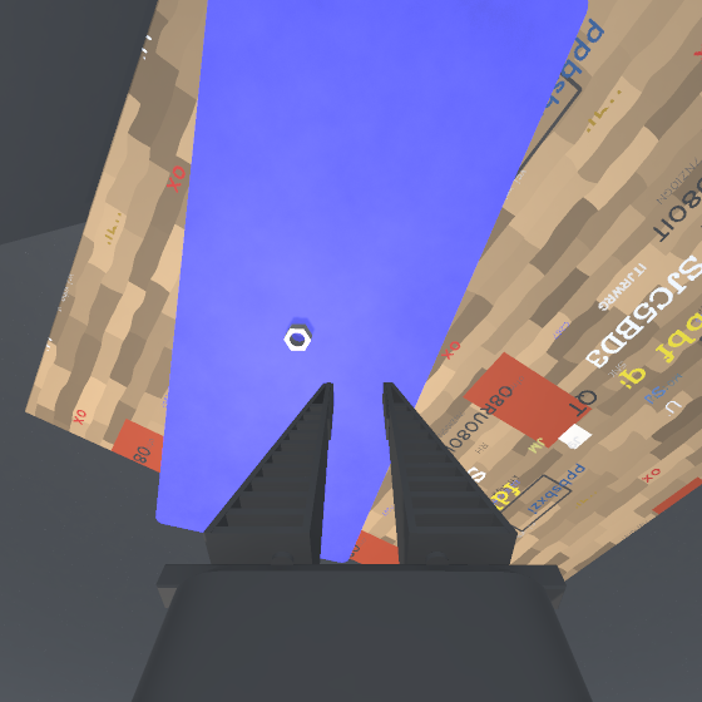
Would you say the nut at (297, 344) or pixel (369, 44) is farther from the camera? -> nut at (297, 344)
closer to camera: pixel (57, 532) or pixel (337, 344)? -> pixel (337, 344)
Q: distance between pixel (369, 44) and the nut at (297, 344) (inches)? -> 10.9
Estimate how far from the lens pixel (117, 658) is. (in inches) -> 83.8
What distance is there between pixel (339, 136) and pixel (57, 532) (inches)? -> 80.6
